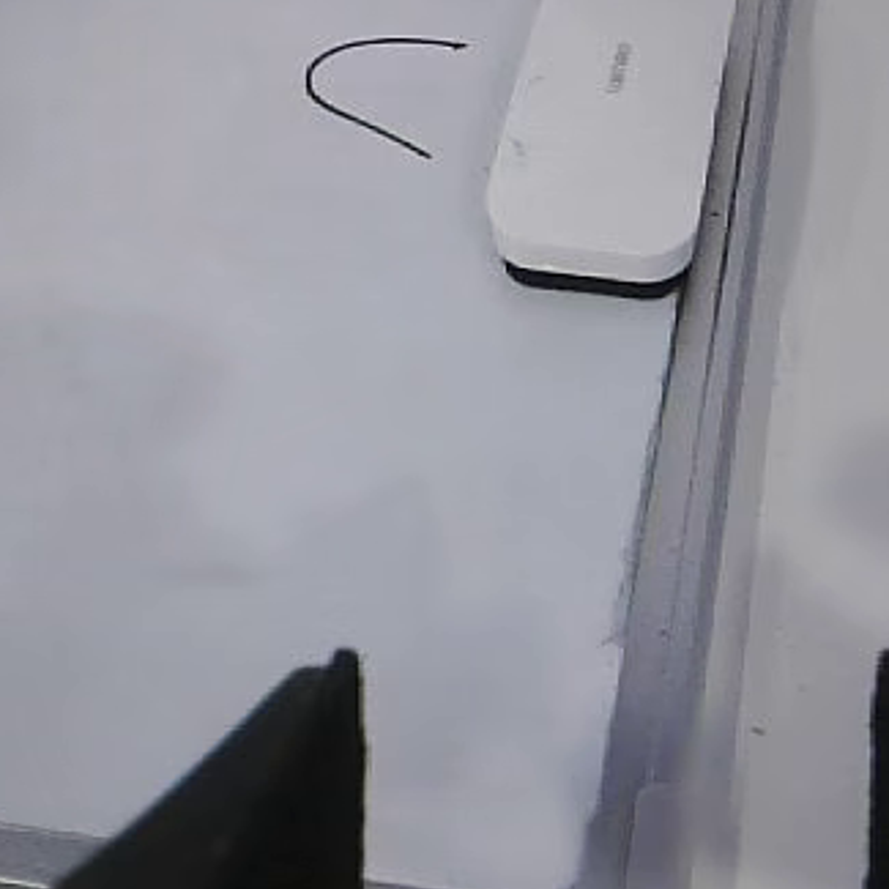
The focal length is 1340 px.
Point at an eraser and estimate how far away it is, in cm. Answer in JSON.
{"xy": [605, 127], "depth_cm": 39.3}
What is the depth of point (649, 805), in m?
0.306
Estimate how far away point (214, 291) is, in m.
0.396
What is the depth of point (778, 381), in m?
0.388
